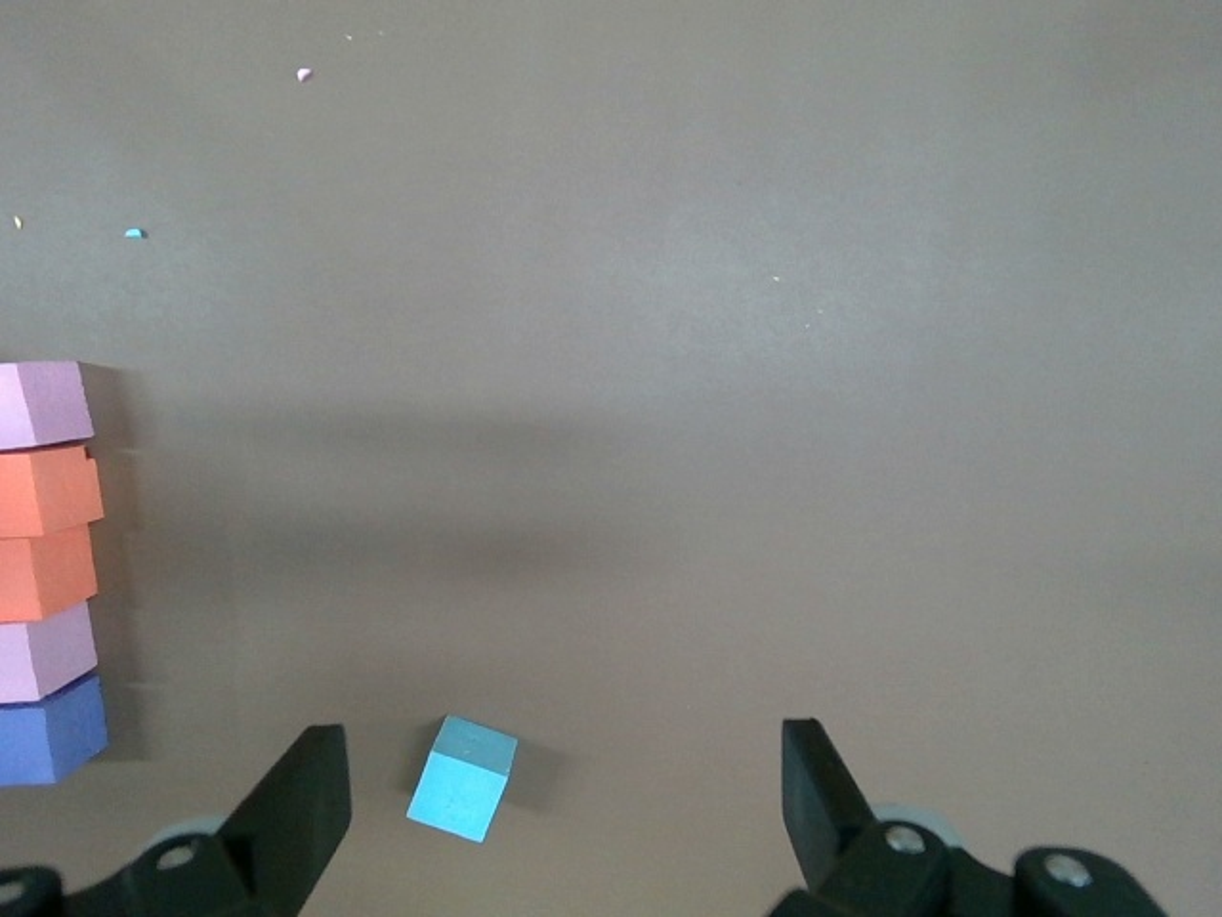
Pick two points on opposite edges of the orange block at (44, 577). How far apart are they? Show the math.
Actual span ≈ 5.7 cm
Opposite edges: (38, 538), (50, 613)
Apparent span = sqrt((50 - 38)^2 + (613 - 538)^2) = 76 px
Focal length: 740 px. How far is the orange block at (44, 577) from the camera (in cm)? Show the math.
Depth = focal length * actual span / apparent span = 740 * 5.7 / 76 = 55.5 cm
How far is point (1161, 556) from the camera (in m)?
0.581
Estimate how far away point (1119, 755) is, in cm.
60.6
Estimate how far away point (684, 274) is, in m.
0.552
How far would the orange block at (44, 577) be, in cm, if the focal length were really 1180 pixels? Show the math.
Depth = focal length * actual span / apparent span = 1180 * 5.7 / 76 = 88.5 cm
